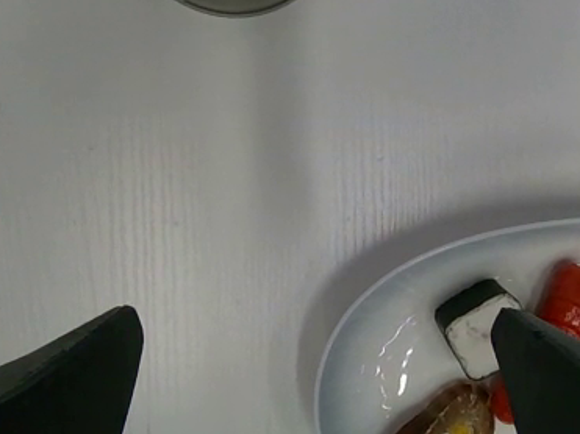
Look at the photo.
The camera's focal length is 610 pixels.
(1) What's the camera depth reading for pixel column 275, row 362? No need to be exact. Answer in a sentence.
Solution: Pixel column 275, row 362 has a depth from the camera of 0.34m.
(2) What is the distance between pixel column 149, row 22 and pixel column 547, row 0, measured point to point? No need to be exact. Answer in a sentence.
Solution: The real-world distance between pixel column 149, row 22 and pixel column 547, row 0 is approximately 0.20m.
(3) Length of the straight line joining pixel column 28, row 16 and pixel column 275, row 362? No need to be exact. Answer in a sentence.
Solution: The segment joining pixel column 28, row 16 and pixel column 275, row 362 has a length of 0.22m.
